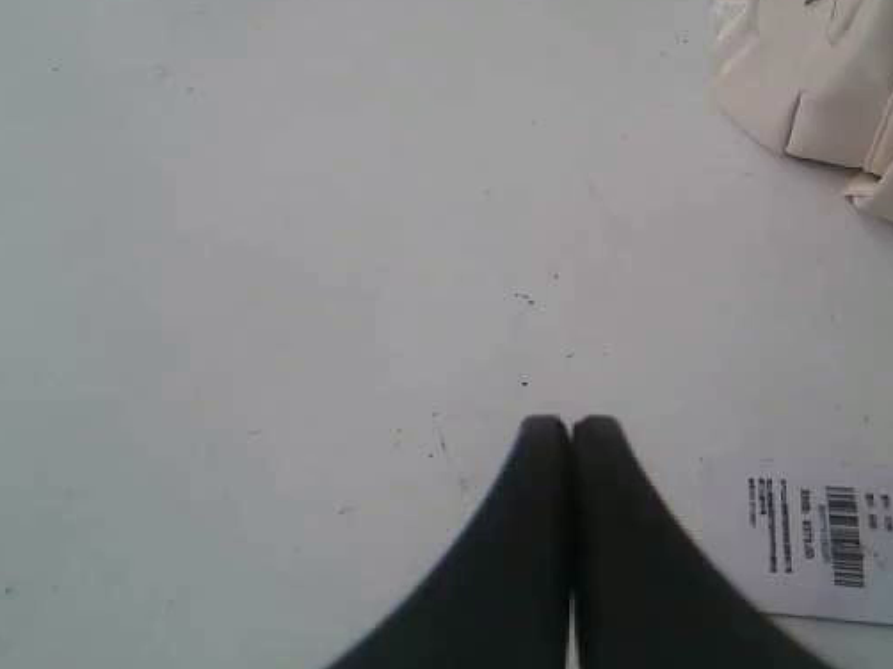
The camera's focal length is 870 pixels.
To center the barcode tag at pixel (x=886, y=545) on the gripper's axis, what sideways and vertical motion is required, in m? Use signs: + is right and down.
(0.089, 0.091)
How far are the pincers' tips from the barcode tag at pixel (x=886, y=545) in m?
0.161
